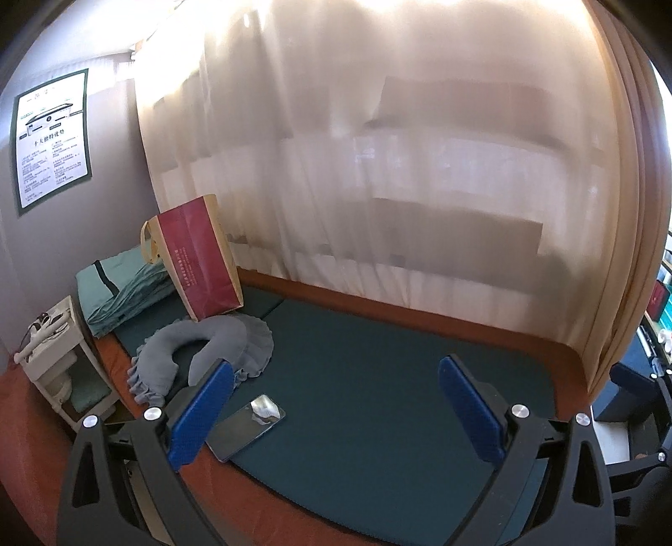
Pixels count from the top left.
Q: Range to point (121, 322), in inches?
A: 27.9in
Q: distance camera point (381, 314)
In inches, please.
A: 28.2in
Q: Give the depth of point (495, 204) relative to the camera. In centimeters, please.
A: 47.1cm
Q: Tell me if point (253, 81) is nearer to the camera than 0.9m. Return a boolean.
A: true
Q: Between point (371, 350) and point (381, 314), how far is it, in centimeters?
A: 14.8cm
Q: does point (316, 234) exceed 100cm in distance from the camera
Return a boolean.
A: false
